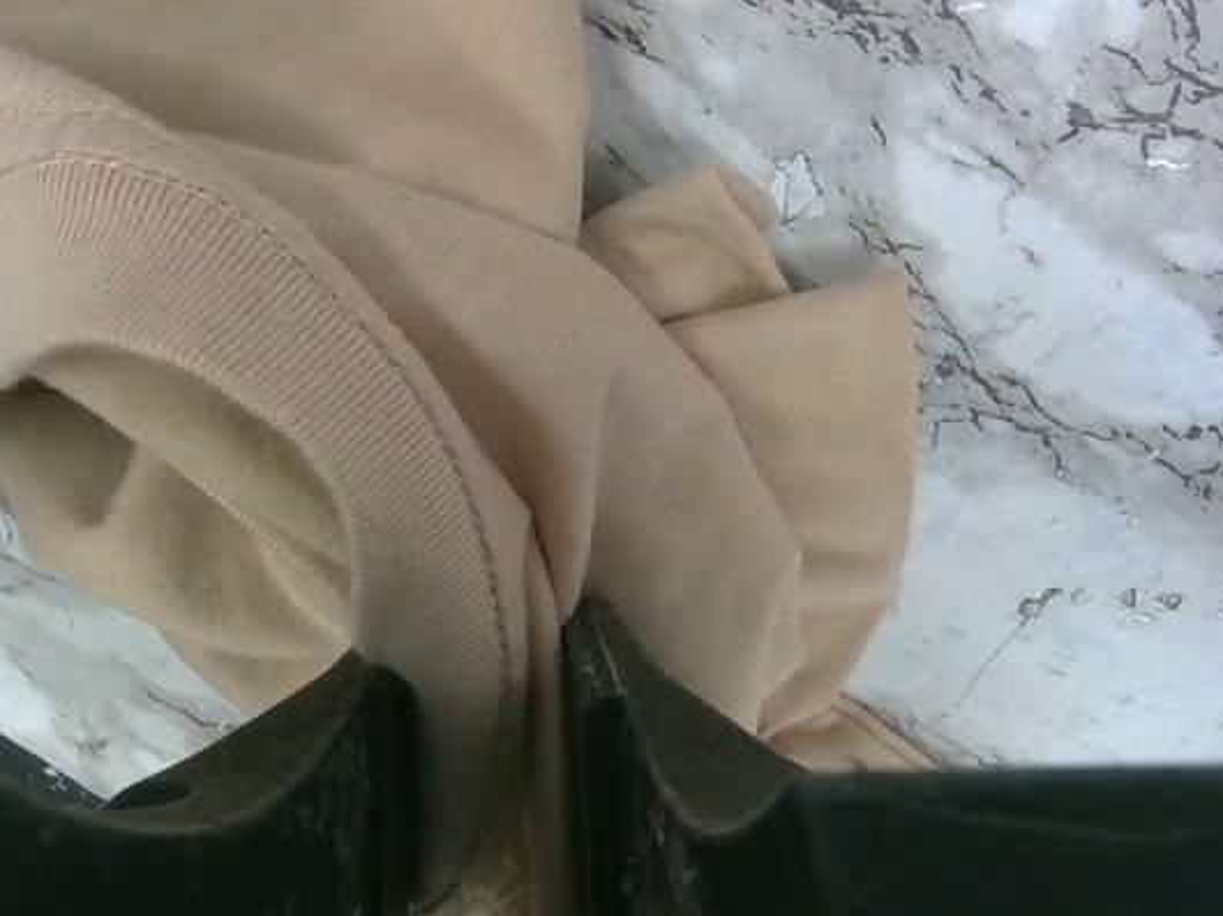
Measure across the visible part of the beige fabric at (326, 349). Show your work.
Real size ≈ 11.9 cm
Edge pixels: (102, 595), (583, 69)
Size in the image = sqrt((583 - 102)^2 + (595 - 69)^2) = 713 px
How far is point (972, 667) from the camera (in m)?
0.197
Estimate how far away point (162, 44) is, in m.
0.147
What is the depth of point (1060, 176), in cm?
14.4
